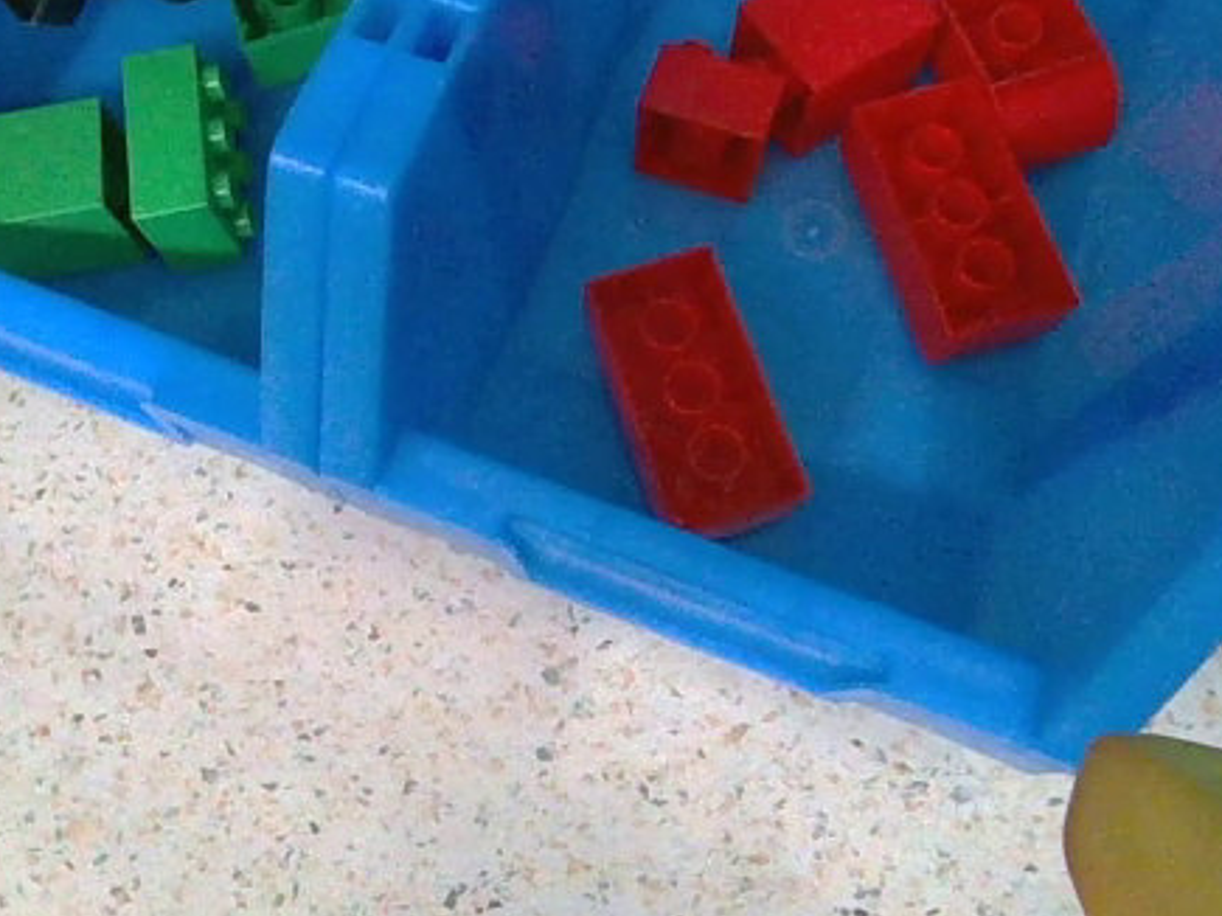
> How wide is the green lego at 184,122 where the fingers would close on it, in cm? Answer in JSON.
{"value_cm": 2.7}
> How wide does the hand have to open to take the small red plastic brick at 720,473, in cm? Answer in JSON.
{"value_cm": 3.3}
> Judging from the image, how far is the red lego at 846,26 from the small red plastic brick at 720,473, in cm? Answer in JSON.
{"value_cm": 11.5}
